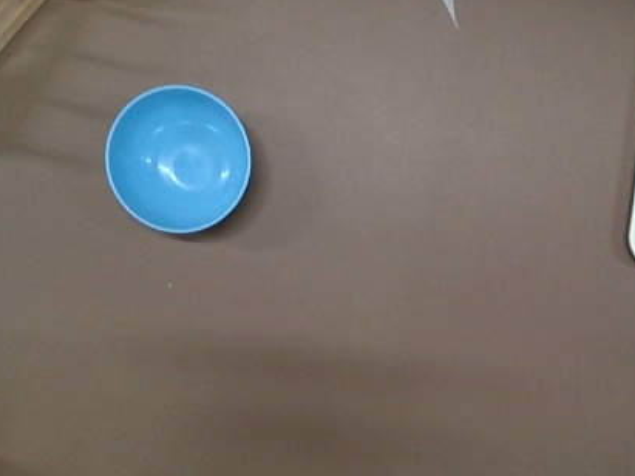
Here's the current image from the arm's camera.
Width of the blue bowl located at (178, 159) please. Around 131mm, I'd say.
